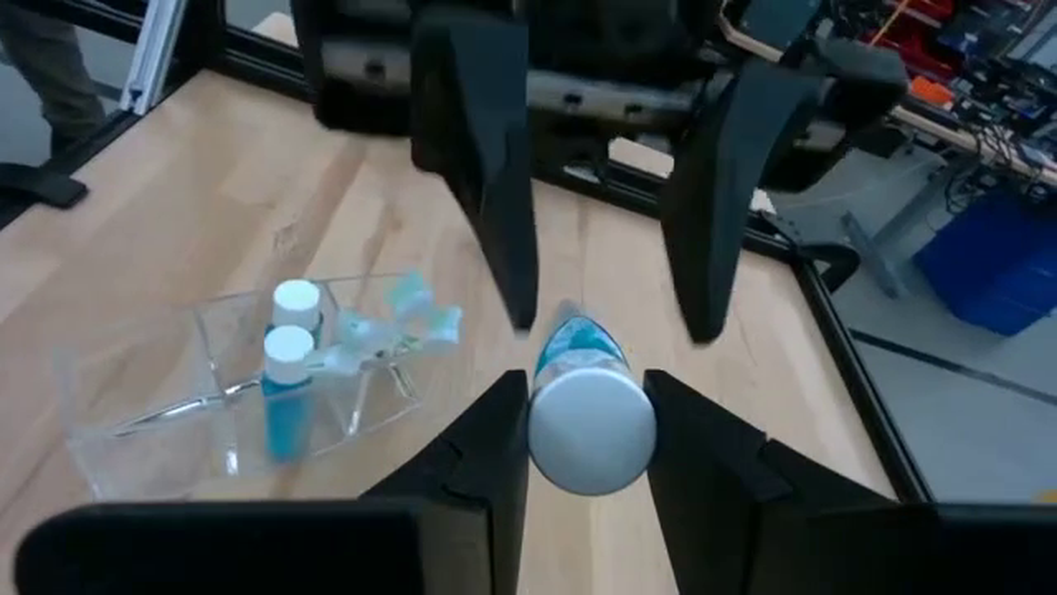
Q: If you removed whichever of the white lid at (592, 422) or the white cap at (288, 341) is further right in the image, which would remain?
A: the white cap
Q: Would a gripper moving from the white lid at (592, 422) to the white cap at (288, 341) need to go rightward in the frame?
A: no
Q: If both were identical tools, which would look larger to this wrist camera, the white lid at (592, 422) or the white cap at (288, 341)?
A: the white lid
